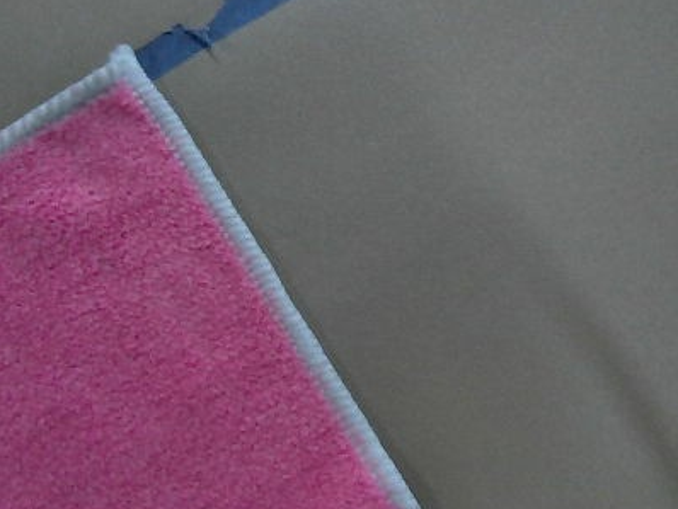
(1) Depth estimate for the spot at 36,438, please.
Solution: 214 mm
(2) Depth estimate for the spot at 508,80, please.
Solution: 211 mm
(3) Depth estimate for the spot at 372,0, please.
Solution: 216 mm
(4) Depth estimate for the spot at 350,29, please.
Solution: 216 mm
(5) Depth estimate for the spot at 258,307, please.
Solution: 211 mm
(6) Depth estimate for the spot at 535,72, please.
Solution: 210 mm
